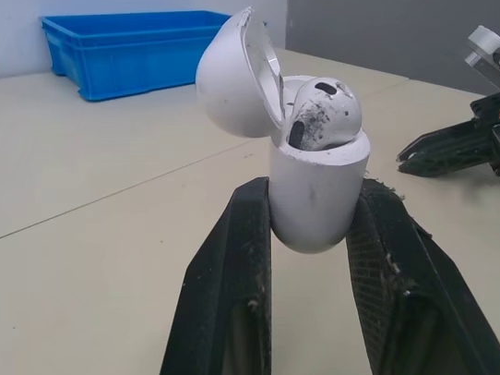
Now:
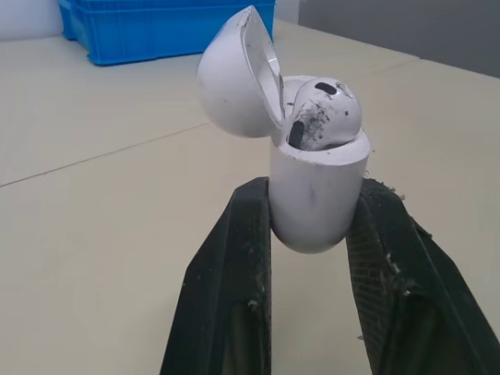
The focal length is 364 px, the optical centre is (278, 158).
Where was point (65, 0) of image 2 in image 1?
[55, 37]
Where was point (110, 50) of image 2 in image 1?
[101, 85]
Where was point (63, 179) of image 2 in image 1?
[61, 228]
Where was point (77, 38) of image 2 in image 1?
[67, 73]
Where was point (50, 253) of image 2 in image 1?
[52, 313]
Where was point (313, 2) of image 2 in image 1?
[299, 26]
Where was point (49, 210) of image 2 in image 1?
[48, 263]
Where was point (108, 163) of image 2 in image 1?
[107, 207]
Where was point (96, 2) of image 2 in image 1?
[87, 39]
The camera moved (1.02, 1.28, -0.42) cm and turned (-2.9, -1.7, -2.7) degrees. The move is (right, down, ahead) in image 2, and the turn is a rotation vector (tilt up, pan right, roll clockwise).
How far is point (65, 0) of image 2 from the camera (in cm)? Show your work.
In image 1: (55, 37)
Lens distortion: small
With the camera's turn undone = (55, 37) rotated by (2.9, 1.7, 2.7) degrees = (72, 8)
Shift in y = 8 - 0 = 8 px, too small to triangulate
Depth: about 48.3 cm
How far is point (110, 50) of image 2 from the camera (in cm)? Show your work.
In image 1: (101, 85)
Lens distortion: small
With the camera's turn undone = (101, 85) rotated by (2.9, 1.7, 2.7) degrees = (116, 59)
Shift in y = 59 - 50 = 9 px, too small to triangulate
Depth: about 45.3 cm
